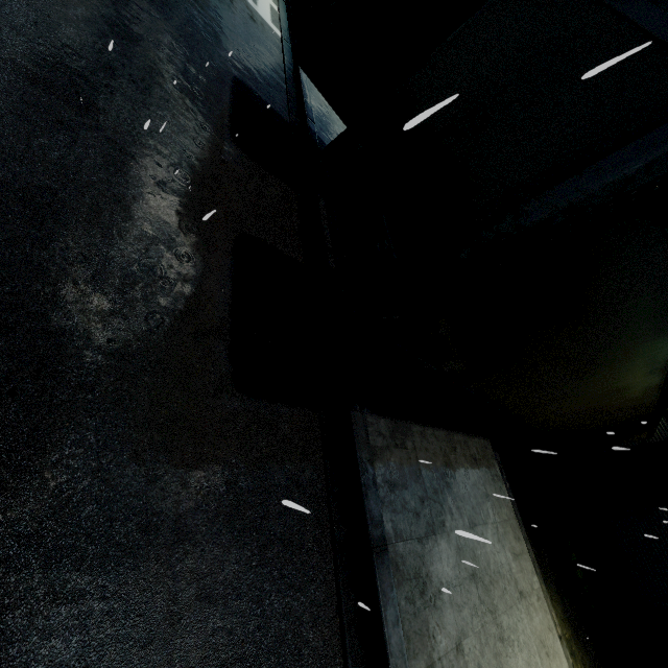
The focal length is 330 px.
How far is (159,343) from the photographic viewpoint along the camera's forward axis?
354cm

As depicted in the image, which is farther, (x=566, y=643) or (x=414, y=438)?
(x=566, y=643)

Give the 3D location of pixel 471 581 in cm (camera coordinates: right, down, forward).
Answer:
(216, 391, 526)

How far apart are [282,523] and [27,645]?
6.82ft

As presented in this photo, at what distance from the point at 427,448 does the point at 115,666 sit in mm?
4964

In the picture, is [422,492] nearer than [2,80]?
No

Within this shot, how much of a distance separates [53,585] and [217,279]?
336 centimetres

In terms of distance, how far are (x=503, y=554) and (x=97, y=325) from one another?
7704 millimetres

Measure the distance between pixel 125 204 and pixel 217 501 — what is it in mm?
3547

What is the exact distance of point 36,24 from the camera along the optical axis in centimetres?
420

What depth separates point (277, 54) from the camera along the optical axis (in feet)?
34.4

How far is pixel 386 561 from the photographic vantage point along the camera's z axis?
4133mm

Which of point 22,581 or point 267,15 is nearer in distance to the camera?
point 22,581

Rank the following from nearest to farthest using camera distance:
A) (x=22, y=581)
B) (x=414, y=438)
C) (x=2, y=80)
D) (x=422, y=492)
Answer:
(x=22, y=581)
(x=2, y=80)
(x=422, y=492)
(x=414, y=438)

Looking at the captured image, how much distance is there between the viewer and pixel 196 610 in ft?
9.07

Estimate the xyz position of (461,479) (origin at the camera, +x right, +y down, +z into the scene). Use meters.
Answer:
(2.49, 2.84, 6.51)

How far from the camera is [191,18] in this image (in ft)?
24.1

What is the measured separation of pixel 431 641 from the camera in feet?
13.5

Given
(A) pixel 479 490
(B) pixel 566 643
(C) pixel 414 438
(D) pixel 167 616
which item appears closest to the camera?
(D) pixel 167 616

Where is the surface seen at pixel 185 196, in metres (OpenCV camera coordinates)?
(-2.13, -1.96, 4.78)

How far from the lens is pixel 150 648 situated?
2.46 m

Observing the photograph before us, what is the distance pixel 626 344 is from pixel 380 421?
11.3 ft

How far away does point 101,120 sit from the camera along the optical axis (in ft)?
14.1
